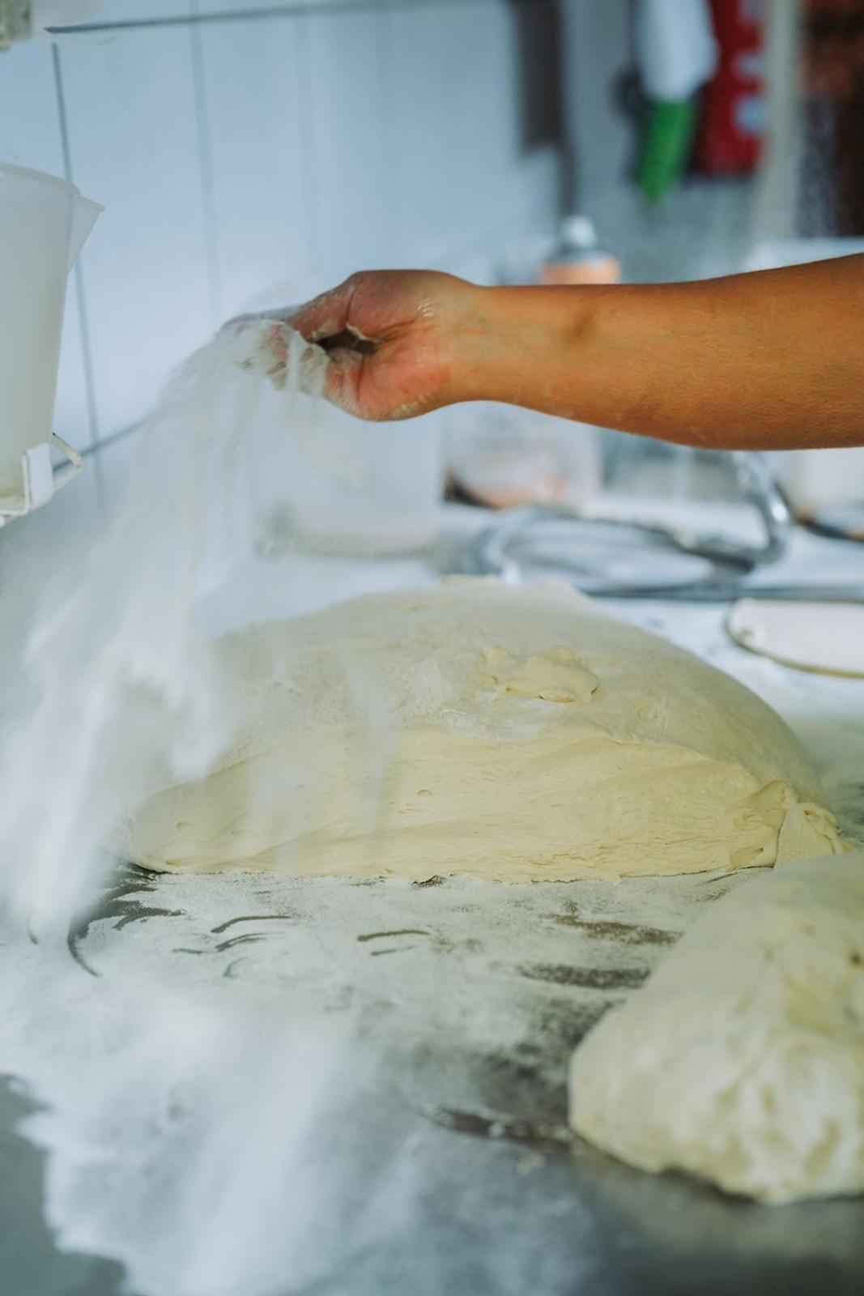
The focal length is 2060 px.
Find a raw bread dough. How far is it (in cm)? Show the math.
Pixel: (485, 751)
Edge pixels: (153, 797), (806, 761)
Span in pixels = √((806 − 153)² + (797 − 761)²) = 654 px
Physical span ≈ 41.0 cm
Distance = focal length × physical span ÷ span in pixels = 2060 × 41.0 ÷ 654 = 129.1 cm
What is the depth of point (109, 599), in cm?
129.6
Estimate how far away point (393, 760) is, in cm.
128.7
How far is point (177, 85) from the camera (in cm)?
158.3
